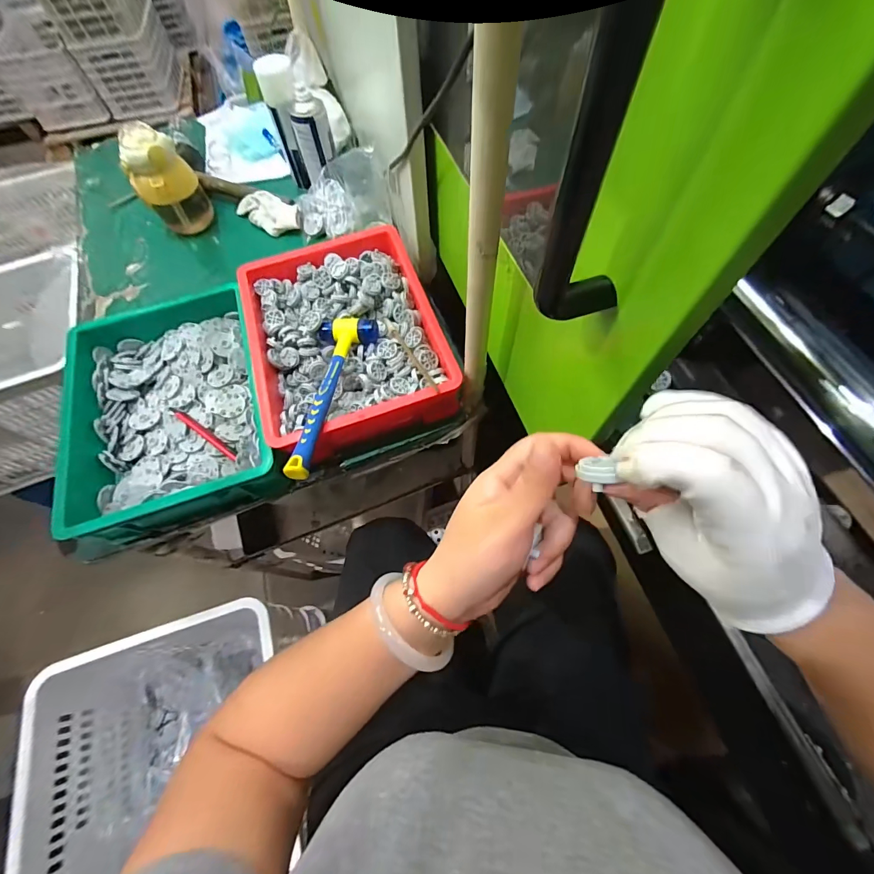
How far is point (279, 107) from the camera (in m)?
0.719
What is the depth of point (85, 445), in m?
0.534
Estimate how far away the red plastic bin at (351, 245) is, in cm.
60.3
